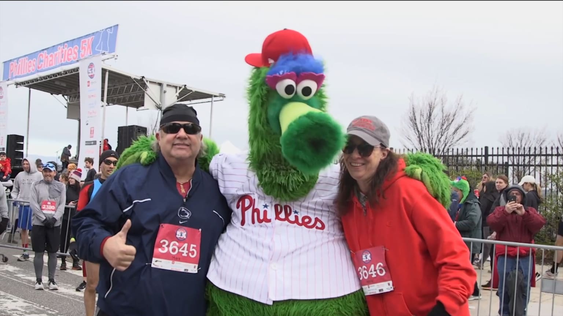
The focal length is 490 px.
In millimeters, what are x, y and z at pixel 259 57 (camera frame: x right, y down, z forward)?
(-120, -546, 2627)

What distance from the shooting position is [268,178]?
2.44m

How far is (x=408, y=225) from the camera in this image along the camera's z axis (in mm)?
2299

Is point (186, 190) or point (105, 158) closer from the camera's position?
point (186, 190)

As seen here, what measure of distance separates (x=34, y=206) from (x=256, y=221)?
5645 mm

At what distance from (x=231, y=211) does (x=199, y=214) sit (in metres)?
0.22

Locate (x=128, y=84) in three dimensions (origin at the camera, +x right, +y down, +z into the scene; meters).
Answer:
(-5.05, -2.43, 16.03)

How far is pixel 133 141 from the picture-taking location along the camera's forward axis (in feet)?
10.1

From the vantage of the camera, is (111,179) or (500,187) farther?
(500,187)

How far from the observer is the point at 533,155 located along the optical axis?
11.4 m

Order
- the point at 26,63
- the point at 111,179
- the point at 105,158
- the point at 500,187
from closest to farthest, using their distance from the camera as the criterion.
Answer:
the point at 111,179, the point at 105,158, the point at 500,187, the point at 26,63

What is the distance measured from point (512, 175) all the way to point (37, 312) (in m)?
10.9

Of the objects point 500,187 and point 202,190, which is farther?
point 500,187

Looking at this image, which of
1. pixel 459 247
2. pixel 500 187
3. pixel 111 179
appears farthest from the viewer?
pixel 500 187

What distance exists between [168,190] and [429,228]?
4.36ft

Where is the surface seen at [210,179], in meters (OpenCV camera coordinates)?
(-0.40, 0.12, 2.72)

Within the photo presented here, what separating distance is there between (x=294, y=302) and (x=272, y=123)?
875 millimetres

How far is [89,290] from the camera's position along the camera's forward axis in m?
4.57

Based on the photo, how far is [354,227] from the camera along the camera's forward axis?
2.47 m

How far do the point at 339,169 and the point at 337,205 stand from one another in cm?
22

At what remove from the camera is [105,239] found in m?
2.35

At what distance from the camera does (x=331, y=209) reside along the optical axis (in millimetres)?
2545

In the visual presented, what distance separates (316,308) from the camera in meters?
2.29
